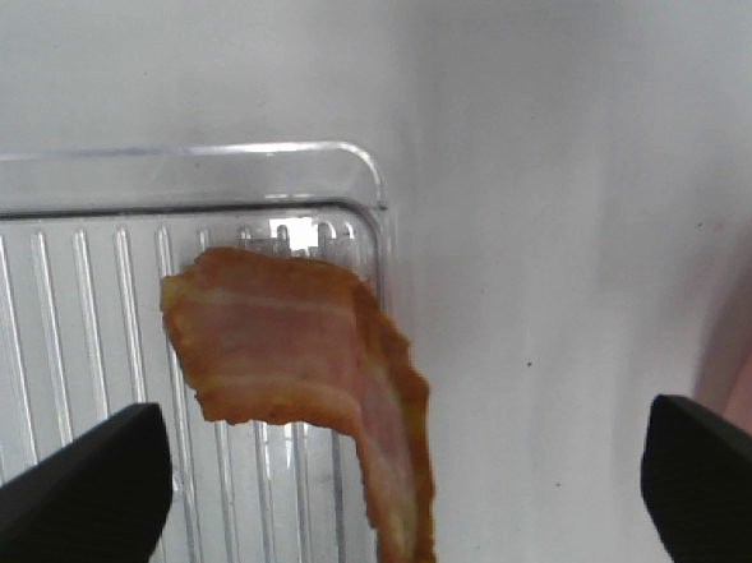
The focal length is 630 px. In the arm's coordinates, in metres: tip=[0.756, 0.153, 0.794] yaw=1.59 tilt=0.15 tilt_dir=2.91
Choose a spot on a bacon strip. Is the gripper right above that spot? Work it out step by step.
Bacon strip: at (282, 341)
Going straight down, the gripper lands at: (405, 443)
Gap right in the picture ≈ -0.031 m
Gap up in the picture ≈ 0.003 m
Picture right, in the arm's axes = (cos(yaw), sin(yaw)) = (cos(1.59), sin(1.59)) = (-0.019, 1.000)
Picture up, in the arm's axes = (-sin(yaw), cos(yaw)) = (-1.000, -0.019)
Move = gap right * picture right + gap up * picture up = -0.031 * (-0.019, 1.000) + 0.003 * (-1.000, -0.019) = (-0.002, -0.031) m
New position = tip + move = (0.756, 0.153) + (-0.002, -0.031) = (0.754, 0.122) m
Length of the move = sqrt((-0.002)^2 + (-0.031)^2) = 0.031 m
Lined up (within 0.02 m)? 0.031 >= 0.02, so no
